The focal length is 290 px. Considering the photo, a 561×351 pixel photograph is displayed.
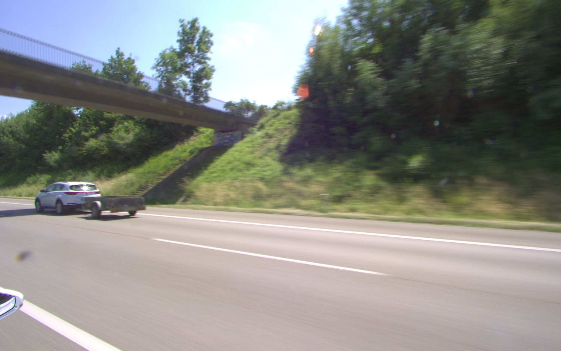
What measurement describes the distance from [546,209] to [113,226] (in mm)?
16826

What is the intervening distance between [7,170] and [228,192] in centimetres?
6582

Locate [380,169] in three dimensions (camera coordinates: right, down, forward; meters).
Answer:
(6.17, -0.36, 18.01)

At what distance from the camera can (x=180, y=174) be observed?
94.3 feet

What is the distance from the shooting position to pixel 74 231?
9514 mm

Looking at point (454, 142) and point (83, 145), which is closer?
point (454, 142)

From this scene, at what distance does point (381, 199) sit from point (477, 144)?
6.56m

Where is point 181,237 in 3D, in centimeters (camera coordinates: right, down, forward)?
(-288, 172, 850)

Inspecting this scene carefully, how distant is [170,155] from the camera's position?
3333 centimetres

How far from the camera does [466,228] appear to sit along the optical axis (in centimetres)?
1022

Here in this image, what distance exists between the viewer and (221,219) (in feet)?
41.4

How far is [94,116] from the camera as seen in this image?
51203 mm

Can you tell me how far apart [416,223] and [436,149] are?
26.2ft

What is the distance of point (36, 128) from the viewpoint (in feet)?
180

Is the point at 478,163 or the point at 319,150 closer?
the point at 478,163

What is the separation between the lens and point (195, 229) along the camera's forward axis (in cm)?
1001

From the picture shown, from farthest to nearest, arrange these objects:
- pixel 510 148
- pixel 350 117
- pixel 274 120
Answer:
pixel 274 120 > pixel 350 117 > pixel 510 148

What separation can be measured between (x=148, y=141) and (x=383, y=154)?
2962 cm

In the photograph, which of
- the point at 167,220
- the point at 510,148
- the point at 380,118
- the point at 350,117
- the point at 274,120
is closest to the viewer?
the point at 167,220

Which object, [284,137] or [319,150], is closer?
[319,150]

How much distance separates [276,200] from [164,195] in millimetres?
12166

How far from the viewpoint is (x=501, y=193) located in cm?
1309

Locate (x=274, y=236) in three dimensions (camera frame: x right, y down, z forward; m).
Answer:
(-0.18, 1.72, 8.52)
